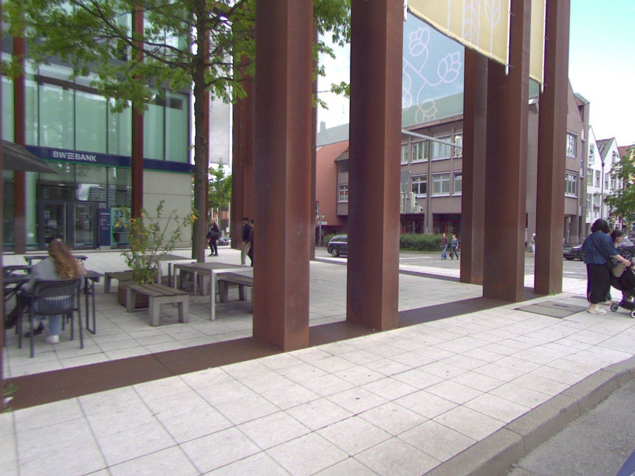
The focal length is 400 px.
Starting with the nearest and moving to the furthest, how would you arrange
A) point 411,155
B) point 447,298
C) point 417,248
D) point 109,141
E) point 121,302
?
1. point 121,302
2. point 447,298
3. point 109,141
4. point 417,248
5. point 411,155

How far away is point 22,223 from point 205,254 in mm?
10732

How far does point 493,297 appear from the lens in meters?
8.22

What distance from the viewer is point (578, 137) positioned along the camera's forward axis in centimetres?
3656

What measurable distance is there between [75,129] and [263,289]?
1954 cm

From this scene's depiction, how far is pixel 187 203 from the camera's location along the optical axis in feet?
74.6

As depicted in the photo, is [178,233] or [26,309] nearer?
[26,309]

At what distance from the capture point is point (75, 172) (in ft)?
66.7

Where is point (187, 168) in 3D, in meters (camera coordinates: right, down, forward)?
(-7.11, -3.70, 22.54)

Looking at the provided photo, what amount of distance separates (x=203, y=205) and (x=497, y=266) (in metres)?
7.42

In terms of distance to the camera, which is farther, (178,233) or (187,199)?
(187,199)

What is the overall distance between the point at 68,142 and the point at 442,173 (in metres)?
31.0

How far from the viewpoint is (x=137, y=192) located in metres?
19.4

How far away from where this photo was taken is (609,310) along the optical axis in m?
6.99

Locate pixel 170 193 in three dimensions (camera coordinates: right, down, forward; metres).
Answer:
(-7.90, -2.34, 22.16)

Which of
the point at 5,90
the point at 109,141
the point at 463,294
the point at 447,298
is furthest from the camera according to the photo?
the point at 109,141

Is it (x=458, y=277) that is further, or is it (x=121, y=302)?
(x=458, y=277)

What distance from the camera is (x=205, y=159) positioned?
11.0m

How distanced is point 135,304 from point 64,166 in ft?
53.6

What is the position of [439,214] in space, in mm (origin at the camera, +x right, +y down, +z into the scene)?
(13068, -2459, 42493)

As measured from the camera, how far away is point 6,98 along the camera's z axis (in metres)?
3.18

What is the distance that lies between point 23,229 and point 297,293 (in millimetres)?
15861

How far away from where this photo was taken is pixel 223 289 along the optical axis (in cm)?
788
